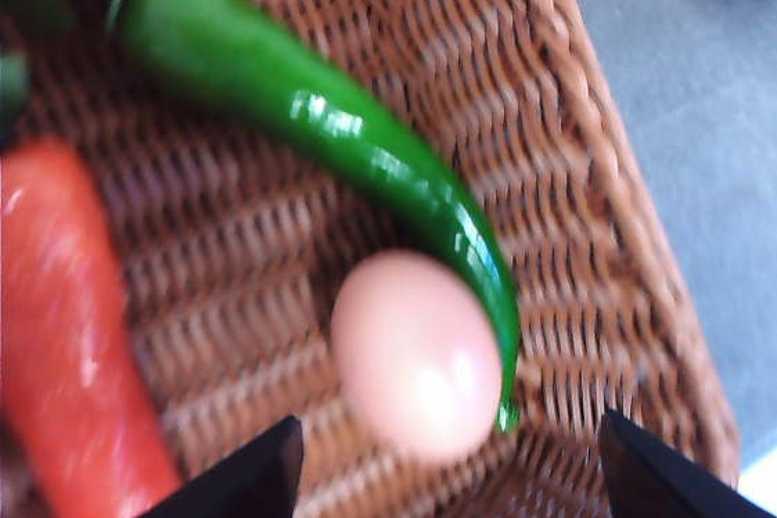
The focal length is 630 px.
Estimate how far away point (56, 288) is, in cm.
14.2
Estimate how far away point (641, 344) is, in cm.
18.8
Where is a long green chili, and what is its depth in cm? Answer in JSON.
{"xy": [348, 140], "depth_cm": 16.6}
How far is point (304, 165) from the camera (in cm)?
19.2
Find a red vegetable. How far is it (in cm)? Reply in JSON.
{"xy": [69, 348], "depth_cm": 14.6}
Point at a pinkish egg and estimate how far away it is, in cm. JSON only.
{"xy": [417, 353], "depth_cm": 16.5}
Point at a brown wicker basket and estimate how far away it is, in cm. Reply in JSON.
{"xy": [610, 265], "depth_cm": 18.3}
